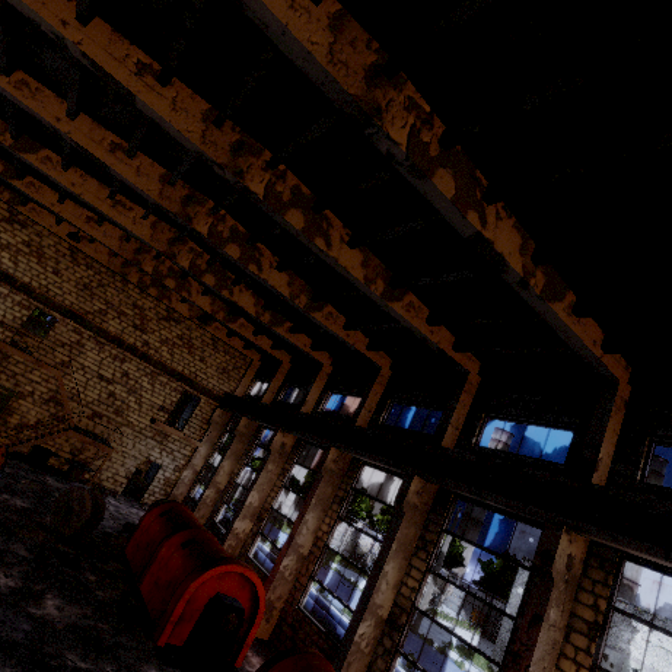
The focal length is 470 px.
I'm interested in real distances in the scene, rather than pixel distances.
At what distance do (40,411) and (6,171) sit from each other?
11.7 meters

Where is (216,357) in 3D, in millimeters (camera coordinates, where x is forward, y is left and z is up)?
(28869, 7372, -1309)

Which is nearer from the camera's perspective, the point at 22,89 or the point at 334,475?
the point at 22,89

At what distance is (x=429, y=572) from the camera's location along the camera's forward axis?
12.5 meters

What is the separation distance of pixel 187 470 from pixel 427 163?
24590mm

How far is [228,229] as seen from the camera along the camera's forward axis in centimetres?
1523

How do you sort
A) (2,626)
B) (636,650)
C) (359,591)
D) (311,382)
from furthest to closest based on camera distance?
(359,591)
(636,650)
(311,382)
(2,626)

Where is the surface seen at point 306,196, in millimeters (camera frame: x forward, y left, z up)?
(11664, 731, 3536)

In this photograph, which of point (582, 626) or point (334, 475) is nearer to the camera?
point (582, 626)

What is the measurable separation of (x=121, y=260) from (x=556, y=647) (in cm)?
2528

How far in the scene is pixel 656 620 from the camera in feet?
89.9

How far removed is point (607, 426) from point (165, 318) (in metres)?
23.4

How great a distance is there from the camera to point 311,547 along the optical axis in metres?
16.6

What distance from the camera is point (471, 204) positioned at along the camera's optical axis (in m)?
8.30

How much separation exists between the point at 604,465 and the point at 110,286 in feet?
80.9

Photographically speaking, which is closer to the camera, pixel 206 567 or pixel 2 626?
pixel 2 626

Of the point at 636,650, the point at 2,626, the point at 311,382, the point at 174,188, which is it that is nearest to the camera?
the point at 2,626

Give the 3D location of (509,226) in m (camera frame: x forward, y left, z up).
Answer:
(8.84, -3.31, 2.10)

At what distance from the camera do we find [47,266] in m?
24.2

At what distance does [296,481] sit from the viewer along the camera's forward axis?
66.2 meters

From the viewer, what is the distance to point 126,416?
26113 millimetres

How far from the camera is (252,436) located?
24956mm

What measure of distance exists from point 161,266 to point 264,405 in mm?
8554
